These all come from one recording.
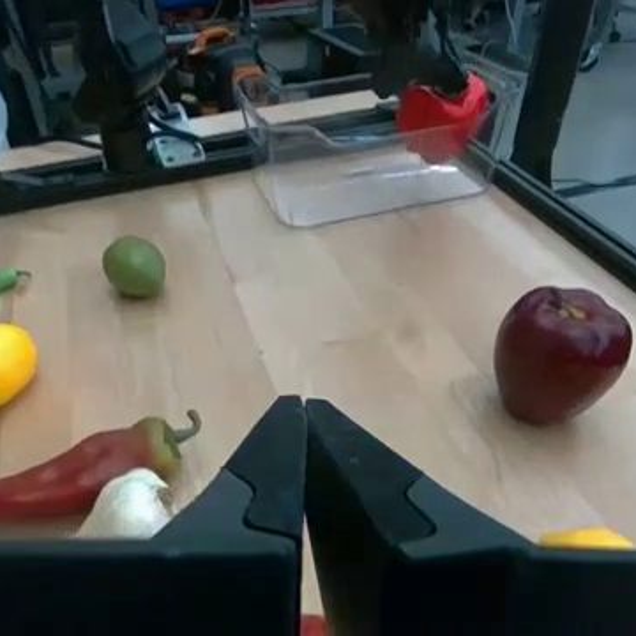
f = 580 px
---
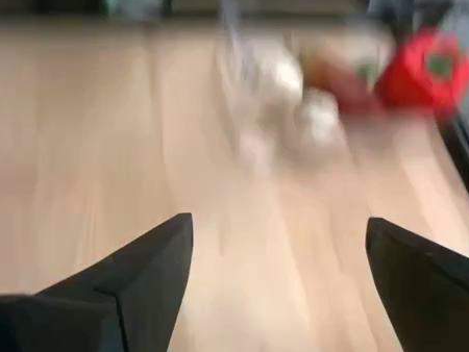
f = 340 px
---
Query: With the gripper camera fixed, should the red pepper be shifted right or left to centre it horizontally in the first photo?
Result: Right
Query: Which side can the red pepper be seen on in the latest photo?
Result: Right
